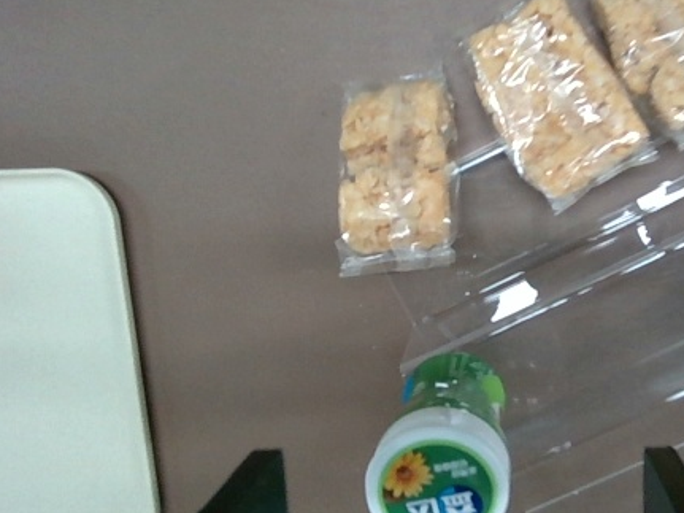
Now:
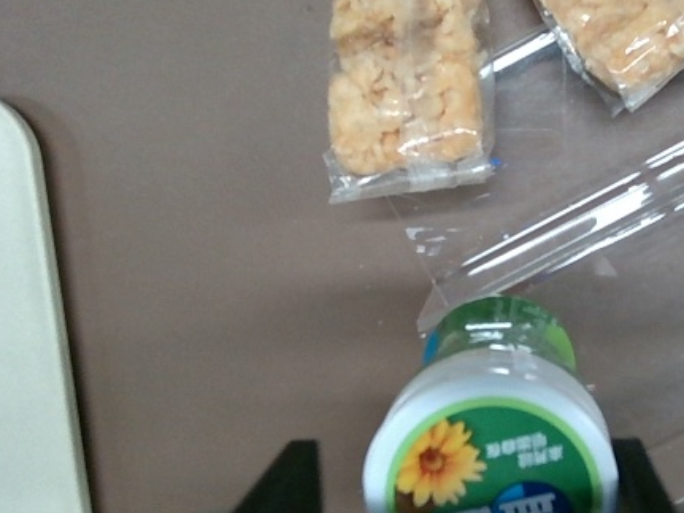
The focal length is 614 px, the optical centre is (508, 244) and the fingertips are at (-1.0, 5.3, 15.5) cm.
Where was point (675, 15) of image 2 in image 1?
[588, 148]
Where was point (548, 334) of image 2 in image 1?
[484, 383]
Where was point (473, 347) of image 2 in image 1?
[430, 403]
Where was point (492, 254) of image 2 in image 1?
[457, 307]
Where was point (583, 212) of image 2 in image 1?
[522, 280]
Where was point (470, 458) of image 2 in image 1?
[425, 472]
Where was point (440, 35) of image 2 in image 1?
[420, 152]
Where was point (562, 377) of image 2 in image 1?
[481, 426]
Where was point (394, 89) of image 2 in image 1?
[386, 195]
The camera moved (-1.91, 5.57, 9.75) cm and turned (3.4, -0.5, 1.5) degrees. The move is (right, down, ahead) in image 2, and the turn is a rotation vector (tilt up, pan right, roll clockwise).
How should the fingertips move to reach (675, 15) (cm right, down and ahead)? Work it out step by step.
Same point in image 1: (588, 148)
Lens distortion: small
With the camera's turn undone = (588, 148) rotated by (-3.4, 0.5, -1.5) degrees = (591, 183)
Parallax in y = 183 - 15 = 168 px
Pixels from centre = 183 - 244 = -61 px
Depth = (focal length * move down - pixels from centre * move ahead) / parallax = (614 * 5.57 - (-61) * 9.75) / 168 = (3419.98 - (-594.75)) / 168 = 4014.73 / 168 = 23.9 cm
Right of the camera = (x - centre x) * depth / focal length = (675 - 508) * 23.9 / 614 = 6.5 cm
Down from the camera = (y - centre y) * depth / focal length = (15 - 244) * 23.9 / 614 = -8.9 cm
Offset = (right, down, depth) - fingertips = (6.5, -8.9, 23.9) - (-1.0, 5.3, 15.5) = (7.5, -14.2, 8.4) cm
If I closed now, would that point be between the fingertips? no
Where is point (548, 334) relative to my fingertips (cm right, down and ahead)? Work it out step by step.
Same point in image 1: (484, 383)
Lens distortion: small
With the camera's turn undone = (484, 383) rotated by (-3.4, 0.5, -1.5) degrees = (493, 422)
Parallax in y = 422 - 334 = 88 px
Pixels from centre = 422 - 244 = 178 px
Depth = (focal length * move down - pixels from centre * move ahead) / parallax = (614 * 5.57 - 178 * 9.75) / 88 = (3419.98 - 1735.5) / 88 = 1684.48 / 88 = 19.1 cm
Right of the camera = (x - centre x) * depth / focal length = (548 - 508) * 19.1 / 614 = 1.2 cm
Down from the camera = (y - centre y) * depth / focal length = (334 - 244) * 19.1 / 614 = 2.8 cm
Offset = (right, down, depth) - fingertips = (1.2, 2.8, 19.1) - (-1.0, 5.3, 15.5) = (2.2, -2.5, 3.6) cm
If I closed now, would that point be between the fingertips? no
